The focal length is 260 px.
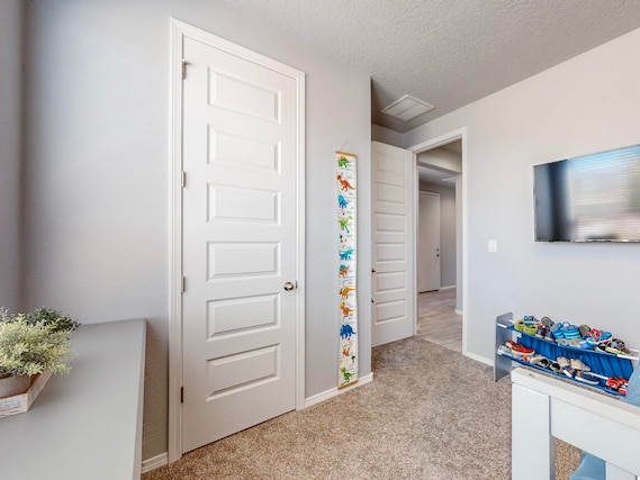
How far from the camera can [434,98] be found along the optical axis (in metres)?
2.76

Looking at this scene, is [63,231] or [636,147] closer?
[63,231]

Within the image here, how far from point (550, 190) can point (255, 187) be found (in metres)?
2.38

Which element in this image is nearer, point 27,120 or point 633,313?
point 27,120

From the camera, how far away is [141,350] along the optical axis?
1.00 m

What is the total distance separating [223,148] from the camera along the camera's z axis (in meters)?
1.61

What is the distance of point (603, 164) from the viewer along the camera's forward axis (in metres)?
1.93

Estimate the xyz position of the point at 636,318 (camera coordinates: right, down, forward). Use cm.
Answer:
(218, 54, 186)

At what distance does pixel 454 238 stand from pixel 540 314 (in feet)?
16.6

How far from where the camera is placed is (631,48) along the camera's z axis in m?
1.89

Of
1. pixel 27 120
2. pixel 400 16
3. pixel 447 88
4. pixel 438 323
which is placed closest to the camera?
pixel 27 120

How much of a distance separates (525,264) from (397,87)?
205 centimetres

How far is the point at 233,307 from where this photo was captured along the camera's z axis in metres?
1.64

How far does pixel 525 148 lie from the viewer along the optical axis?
96.0 inches

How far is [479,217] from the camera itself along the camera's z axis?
2779 millimetres

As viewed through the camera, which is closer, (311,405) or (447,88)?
(311,405)

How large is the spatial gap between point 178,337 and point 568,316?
2905 mm

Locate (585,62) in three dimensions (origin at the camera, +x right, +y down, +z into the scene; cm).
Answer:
(207, -139, 210)

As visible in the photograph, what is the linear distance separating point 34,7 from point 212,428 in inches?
92.3

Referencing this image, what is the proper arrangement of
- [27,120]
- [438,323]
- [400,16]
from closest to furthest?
[27,120], [400,16], [438,323]

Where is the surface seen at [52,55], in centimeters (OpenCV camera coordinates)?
(-126, -86, 119)

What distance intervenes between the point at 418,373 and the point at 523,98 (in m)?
2.72

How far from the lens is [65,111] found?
1214 mm
